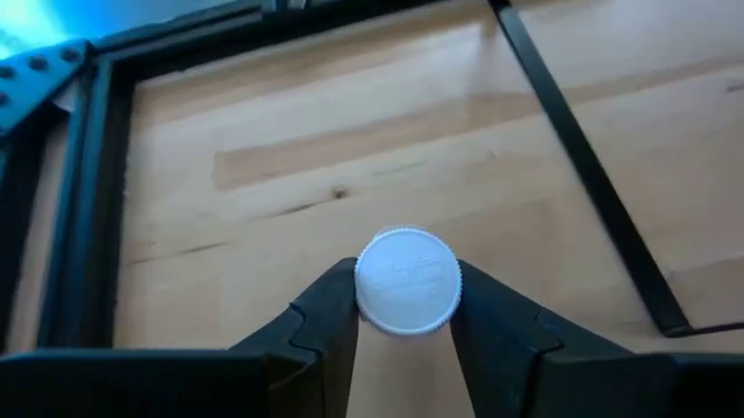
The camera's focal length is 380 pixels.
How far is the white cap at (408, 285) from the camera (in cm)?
9.7
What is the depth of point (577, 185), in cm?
16.6
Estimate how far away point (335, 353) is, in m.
0.066
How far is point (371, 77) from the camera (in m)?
0.204
